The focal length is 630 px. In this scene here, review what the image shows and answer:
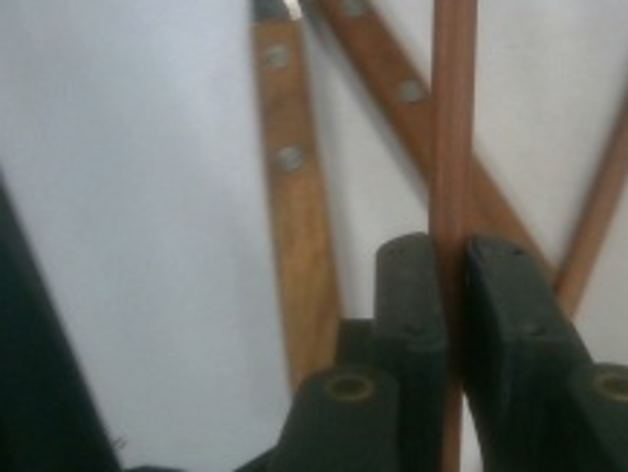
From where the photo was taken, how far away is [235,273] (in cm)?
17.4

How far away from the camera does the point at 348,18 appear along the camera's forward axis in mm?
163

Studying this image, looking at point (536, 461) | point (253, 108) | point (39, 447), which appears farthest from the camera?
point (39, 447)

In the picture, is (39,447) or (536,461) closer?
(536,461)

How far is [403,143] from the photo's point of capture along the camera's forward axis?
6.33 inches

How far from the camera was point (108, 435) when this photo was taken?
175 mm

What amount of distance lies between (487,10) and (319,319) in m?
0.096

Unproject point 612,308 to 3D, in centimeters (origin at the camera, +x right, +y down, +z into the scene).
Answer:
(7.8, 1.9, 15.7)

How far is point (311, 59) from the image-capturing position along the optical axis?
177 millimetres

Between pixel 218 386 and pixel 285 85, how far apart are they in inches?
3.19

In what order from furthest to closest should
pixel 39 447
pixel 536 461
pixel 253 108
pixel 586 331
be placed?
pixel 39 447, pixel 253 108, pixel 586 331, pixel 536 461

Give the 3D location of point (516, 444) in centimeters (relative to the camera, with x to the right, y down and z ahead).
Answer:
(2.2, 2.3, 6.7)

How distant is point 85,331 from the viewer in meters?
0.179

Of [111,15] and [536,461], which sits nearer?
[536,461]

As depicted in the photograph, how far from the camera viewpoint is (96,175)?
0.183 metres

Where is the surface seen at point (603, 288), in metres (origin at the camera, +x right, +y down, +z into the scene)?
(0.076, 0.014, 0.158)

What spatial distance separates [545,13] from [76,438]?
197mm

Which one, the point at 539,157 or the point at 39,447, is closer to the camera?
the point at 539,157

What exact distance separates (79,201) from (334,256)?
74 mm

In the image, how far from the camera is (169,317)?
0.175 m

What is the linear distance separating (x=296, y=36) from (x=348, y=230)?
0.052m

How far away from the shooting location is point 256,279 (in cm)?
17.3

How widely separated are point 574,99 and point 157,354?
0.132 m
